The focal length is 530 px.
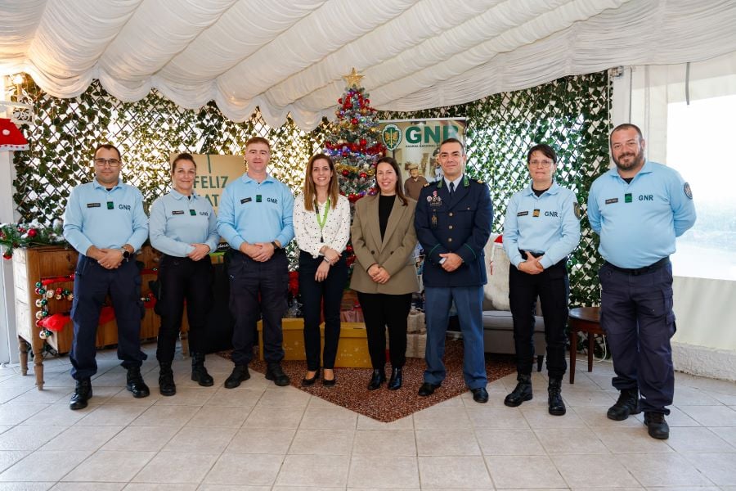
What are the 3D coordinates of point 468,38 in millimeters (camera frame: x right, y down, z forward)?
(811, -1658, 4250)

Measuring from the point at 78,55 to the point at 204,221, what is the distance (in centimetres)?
178

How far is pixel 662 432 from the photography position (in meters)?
2.84

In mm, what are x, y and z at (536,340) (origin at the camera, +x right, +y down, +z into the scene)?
(1262, 716, 3977)

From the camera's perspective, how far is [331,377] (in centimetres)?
374

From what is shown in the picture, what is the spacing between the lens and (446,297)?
3422mm

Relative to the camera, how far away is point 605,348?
436 centimetres

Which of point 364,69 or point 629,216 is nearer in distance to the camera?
point 629,216

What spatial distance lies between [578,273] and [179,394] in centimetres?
330

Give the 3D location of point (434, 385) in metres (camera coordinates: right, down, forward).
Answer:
(0.44, 0.93, 3.53)

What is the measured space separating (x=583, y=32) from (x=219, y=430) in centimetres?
396

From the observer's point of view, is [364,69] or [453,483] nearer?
[453,483]

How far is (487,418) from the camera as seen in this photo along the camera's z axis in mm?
3146

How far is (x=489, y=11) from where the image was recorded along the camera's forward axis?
3865mm

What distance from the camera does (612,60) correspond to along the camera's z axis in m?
4.07

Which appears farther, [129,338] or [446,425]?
[129,338]

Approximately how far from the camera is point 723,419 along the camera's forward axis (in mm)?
3115

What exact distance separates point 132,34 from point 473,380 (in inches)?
140

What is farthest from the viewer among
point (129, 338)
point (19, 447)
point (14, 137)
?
point (14, 137)

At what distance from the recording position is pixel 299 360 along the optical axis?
433 cm

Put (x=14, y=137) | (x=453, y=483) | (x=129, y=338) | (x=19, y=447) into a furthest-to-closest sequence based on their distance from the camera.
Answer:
(x=14, y=137)
(x=129, y=338)
(x=19, y=447)
(x=453, y=483)

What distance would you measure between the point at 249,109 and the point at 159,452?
4.25 metres

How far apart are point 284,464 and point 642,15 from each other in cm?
388
